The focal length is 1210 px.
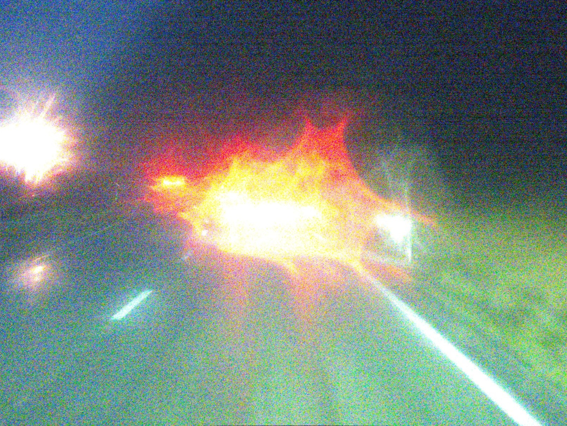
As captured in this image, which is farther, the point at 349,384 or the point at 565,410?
the point at 349,384

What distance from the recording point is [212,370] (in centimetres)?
1030

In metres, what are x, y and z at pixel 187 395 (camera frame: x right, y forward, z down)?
(-0.72, 9.09, 1.35)

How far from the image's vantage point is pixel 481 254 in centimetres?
2221

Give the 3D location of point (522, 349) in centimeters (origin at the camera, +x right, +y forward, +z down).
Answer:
(208, 1058, 118)

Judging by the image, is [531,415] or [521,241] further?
[521,241]

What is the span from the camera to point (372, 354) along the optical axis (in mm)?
11258

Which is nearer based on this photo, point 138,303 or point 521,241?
point 138,303

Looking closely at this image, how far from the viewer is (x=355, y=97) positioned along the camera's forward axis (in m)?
61.8

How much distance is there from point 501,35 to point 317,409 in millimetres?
28960

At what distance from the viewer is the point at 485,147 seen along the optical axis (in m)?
35.9

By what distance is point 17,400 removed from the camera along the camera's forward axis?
870 cm

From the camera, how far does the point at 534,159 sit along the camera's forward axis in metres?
31.7

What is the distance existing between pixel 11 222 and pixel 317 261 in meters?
6.70

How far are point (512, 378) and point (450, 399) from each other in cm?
72

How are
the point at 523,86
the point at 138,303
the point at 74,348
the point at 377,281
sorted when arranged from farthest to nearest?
1. the point at 523,86
2. the point at 377,281
3. the point at 138,303
4. the point at 74,348

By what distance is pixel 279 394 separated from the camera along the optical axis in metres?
8.95

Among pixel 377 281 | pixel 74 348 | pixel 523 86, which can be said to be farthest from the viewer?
pixel 523 86

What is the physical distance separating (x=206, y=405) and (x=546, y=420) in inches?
96.1

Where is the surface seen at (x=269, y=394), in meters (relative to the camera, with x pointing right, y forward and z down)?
(-0.10, 9.09, 1.35)

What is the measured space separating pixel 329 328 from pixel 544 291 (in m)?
3.41

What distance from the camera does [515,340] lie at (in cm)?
1128

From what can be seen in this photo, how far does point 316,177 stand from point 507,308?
518 inches
